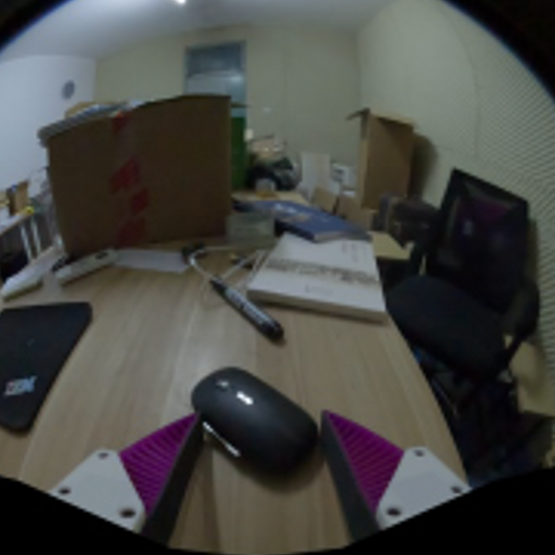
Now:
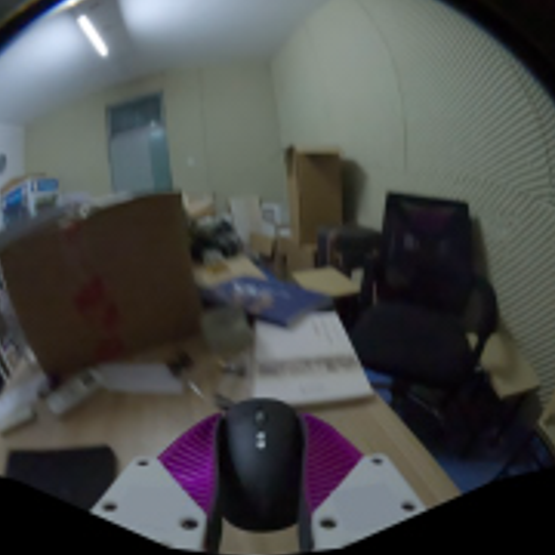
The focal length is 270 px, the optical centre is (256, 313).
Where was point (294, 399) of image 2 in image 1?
[294, 294]
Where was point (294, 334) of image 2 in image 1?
[319, 247]
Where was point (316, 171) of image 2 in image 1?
[388, 137]
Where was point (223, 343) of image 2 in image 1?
[243, 241]
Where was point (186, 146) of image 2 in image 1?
[264, 95]
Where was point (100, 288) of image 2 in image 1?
[135, 171]
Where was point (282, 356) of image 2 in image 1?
[298, 259]
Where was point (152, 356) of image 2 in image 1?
[171, 245]
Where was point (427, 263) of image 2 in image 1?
[480, 248]
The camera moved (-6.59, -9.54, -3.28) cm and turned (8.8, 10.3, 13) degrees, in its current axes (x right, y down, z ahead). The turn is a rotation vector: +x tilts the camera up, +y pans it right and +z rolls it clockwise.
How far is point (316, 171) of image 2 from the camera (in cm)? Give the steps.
Same point in image 1: (388, 137)
Lens distortion: too large to triangulate
Depth ≈ 178.2 cm
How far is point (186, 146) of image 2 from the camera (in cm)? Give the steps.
Same point in image 1: (264, 95)
Lens distortion: too large to triangulate
Depth ≈ 302.3 cm
